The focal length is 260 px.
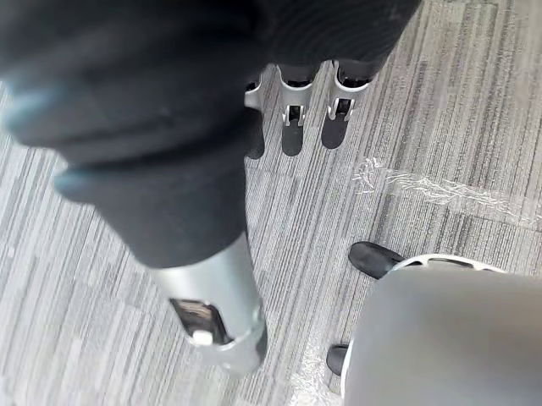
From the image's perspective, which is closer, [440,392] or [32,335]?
[440,392]

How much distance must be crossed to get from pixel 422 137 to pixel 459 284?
1.602 feet

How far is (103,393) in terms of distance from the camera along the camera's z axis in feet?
2.445

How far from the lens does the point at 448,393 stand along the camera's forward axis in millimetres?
121

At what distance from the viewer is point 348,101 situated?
139 mm

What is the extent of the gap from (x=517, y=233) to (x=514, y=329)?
507 millimetres

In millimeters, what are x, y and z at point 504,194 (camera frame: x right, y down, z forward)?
(469, -32, 495)

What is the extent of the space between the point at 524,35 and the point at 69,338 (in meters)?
1.439

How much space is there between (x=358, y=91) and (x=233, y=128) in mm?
107

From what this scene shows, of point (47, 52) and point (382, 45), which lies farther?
point (382, 45)

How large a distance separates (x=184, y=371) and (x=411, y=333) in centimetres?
68.1

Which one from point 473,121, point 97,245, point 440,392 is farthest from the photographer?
point 97,245

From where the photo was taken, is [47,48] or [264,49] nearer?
[47,48]

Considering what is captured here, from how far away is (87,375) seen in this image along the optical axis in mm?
775

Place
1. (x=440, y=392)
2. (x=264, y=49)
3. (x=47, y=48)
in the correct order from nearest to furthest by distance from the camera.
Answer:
(x=47, y=48) < (x=264, y=49) < (x=440, y=392)

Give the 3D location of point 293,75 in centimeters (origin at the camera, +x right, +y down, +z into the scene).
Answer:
(1.4, -6.3, 11.9)

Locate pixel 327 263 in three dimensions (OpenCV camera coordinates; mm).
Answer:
(145, 118, 585)

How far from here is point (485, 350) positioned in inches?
4.86

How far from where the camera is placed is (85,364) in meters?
0.784

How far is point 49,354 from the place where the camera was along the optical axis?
0.846m

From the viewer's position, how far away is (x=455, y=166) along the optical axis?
0.527 metres

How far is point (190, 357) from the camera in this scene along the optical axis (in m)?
0.663

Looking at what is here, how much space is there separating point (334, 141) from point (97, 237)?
890 millimetres
